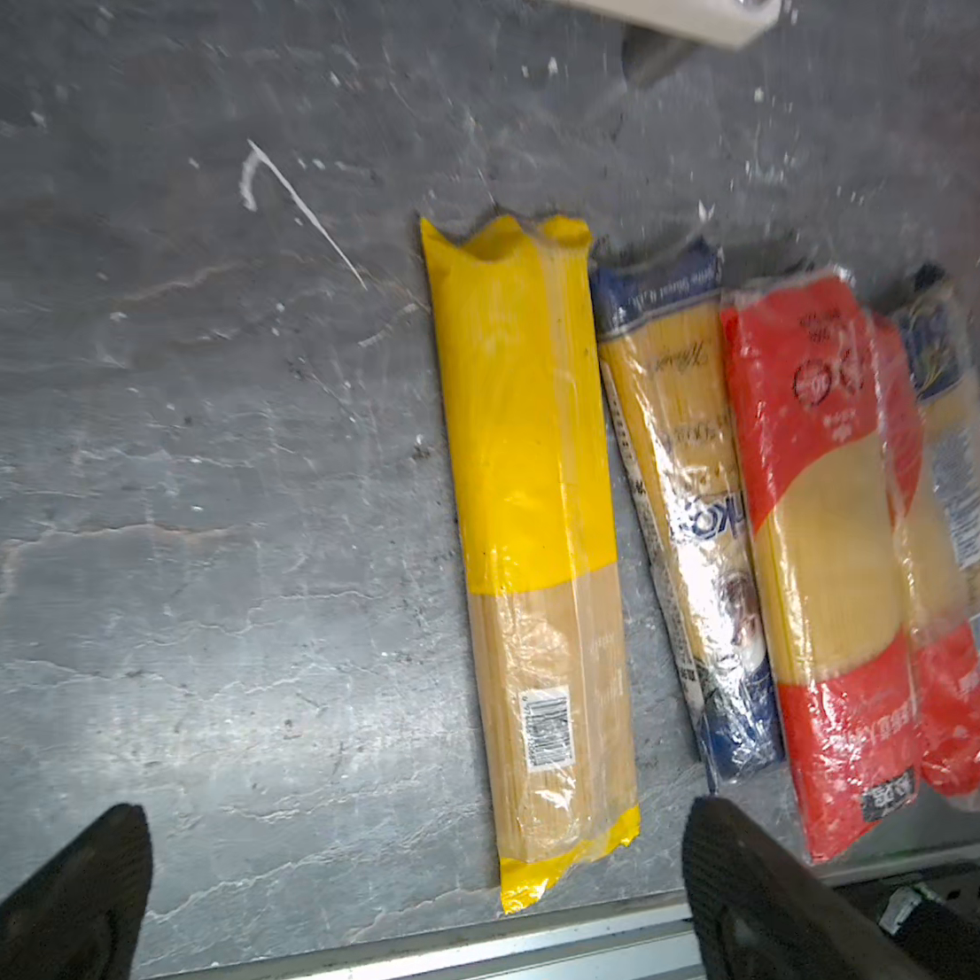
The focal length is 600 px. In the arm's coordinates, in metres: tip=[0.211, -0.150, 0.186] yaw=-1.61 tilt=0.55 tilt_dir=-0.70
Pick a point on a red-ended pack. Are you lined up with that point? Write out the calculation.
Red-ended pack: at (797, 330)
Spot straight below the gripper: (268, 613)
Error right in the image ≈ 0.241 m
Error up in the image ≈ 0.123 m
Image right, in the arm's axes = (cos(yaw), sin(yaw)) = (cos(-1.61), sin(-1.61)) = (-0.039, -0.999)
Image up, in the arm's axes = (-sin(yaw), cos(yaw)) = (0.999, -0.039)
Move = error right * image right + error up * image up = 0.241 * (-0.039, -0.999) + 0.123 * (0.999, -0.039) = (0.113, -0.246) m
New position = tip + move = (0.211, -0.150) + (0.113, -0.246) = (0.324, -0.396) m
Distance to move = sqrt(0.113^2 + (-0.246)^2) = 0.271 m
Lined up (within 0.02 m)? 0.271 >= 0.02, so no
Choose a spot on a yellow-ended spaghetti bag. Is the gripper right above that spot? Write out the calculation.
Yellow-ended spaghetti bag: at (513, 307)
Spot straight below the gripper: (268, 613)
Error right in the image ≈ 0.102 m
Error up in the image ≈ 0.126 m
Image right, in the arm's axes = (cos(yaw), sin(yaw)) = (cos(-1.61), sin(-1.61)) = (-0.039, -0.999)
Image up, in the arm's axes = (-sin(yaw), cos(yaw)) = (0.999, -0.039)
Move = error right * image right + error up * image up = 0.102 * (-0.039, -0.999) + 0.126 * (0.999, -0.039) = (0.122, -0.107) m
New position = tip + move = (0.211, -0.150) + (0.122, -0.107) = (0.333, -0.257) m
Distance to move = sqrt(0.122^2 + (-0.107)^2) = 0.162 m
Lined up (within 0.02 m)? 0.162 >= 0.02, so no
